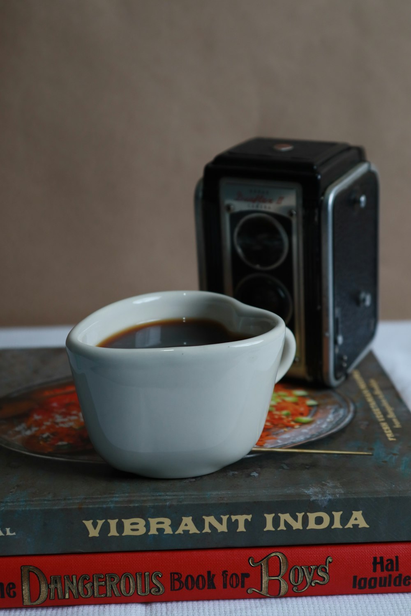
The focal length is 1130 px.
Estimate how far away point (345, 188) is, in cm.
58.3
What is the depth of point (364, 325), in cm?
64.3
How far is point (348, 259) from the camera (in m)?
0.60
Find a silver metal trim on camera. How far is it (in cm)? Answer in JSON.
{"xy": [330, 273], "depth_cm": 57.8}
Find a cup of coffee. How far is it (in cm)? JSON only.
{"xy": [177, 379], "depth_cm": 48.3}
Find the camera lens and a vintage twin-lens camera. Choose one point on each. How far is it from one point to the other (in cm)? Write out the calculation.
Camera lens: pixel (265, 295), depth: about 60.1 cm
Vintage twin-lens camera: pixel (295, 244), depth: about 58.1 cm
Difference in the image plane: about 3.0 cm
Depth difference = 60.1 - 58.1 = 2.0 cm
Total distance = sqrt(difference in the image plane^2 + depth difference^2) = sqrt(3.0^2 + 2.0^2) = 3.6 cm
